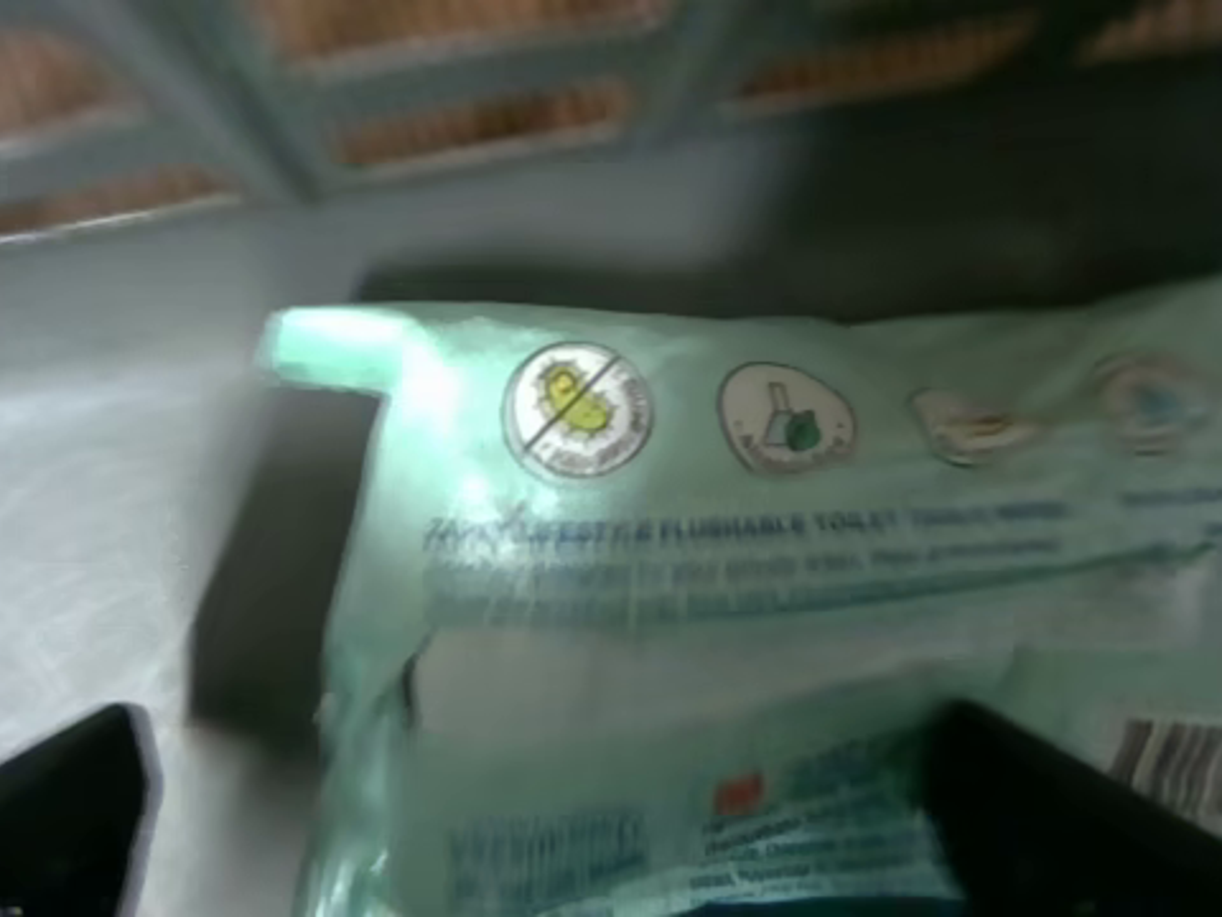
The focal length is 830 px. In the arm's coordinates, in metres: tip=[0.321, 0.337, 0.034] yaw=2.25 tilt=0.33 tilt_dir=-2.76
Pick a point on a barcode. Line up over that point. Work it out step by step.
Barcode: at (1200, 765)
Where the gripper would land: (522, 751)
Error right in the image ≈ 0.075 m
Error up in the image ≈ 0.000 m
Image right, in the arm's axes = (cos(yaw), sin(yaw)) = (cos(2.25), sin(2.25)) = (-0.628, 0.778)
Image up, in the arm's axes = (-sin(yaw), cos(yaw)) = (-0.778, -0.628)
Move = error right × image right + error up × image up = 0.075 × (-0.628, 0.778) + 0.000 × (-0.778, -0.628) = (-0.047, 0.058) m
Goal = tip + move = (0.321, 0.337) + (-0.047, 0.058) = (0.274, 0.395) m
Length of the move = √((-0.047)² + 0.058²) = 0.075 m
Already lined up (within 0.02 m)? 0.075 ≥ 0.02, so no
